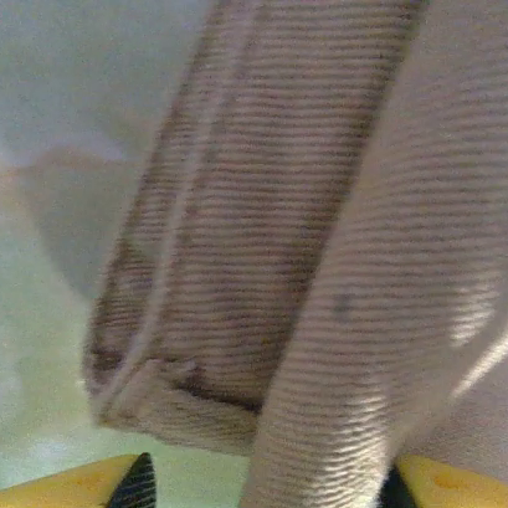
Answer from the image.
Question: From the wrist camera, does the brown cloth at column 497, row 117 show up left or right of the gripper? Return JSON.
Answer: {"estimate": "right"}

